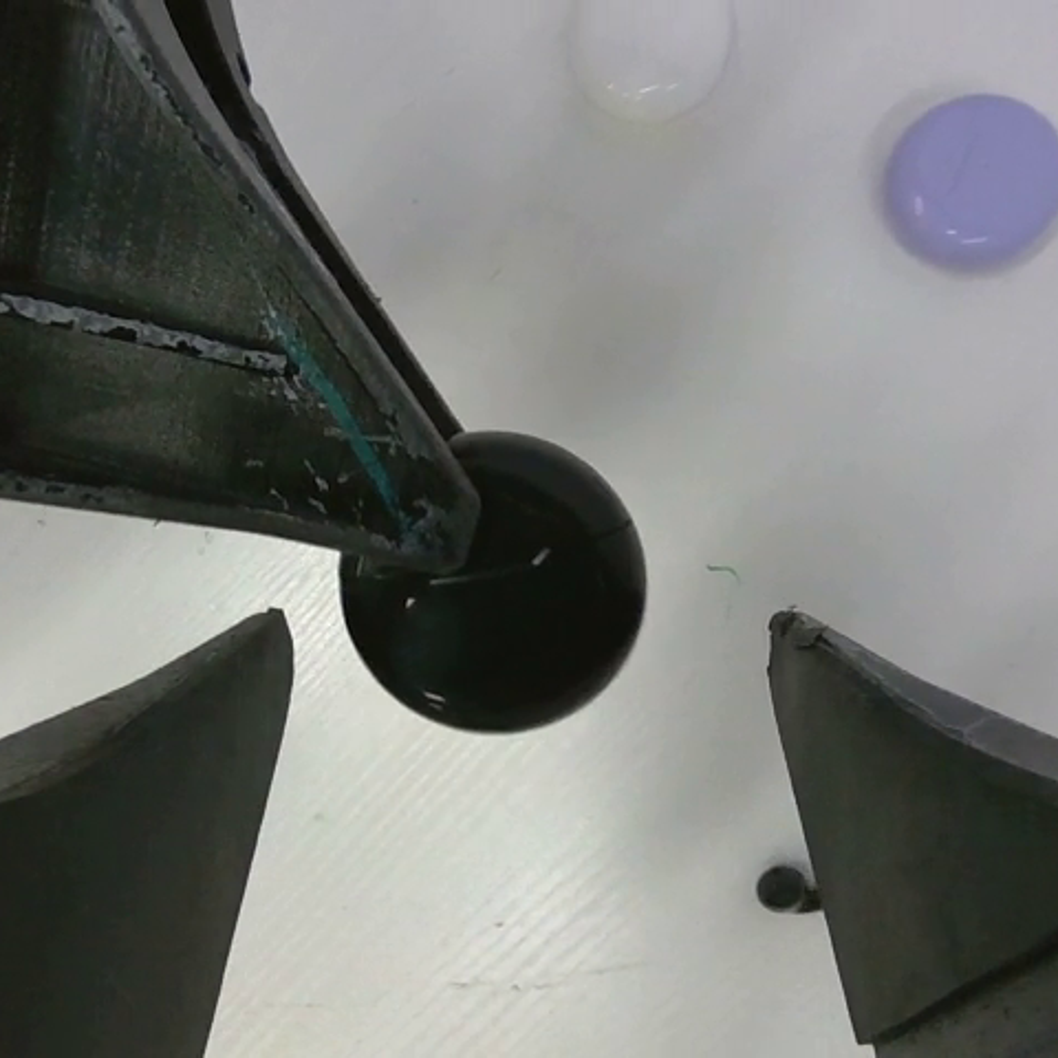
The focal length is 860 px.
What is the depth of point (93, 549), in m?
0.310
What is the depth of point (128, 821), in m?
0.090
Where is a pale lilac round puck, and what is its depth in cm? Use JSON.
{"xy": [977, 170], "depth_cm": 24.1}
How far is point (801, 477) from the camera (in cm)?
26.7
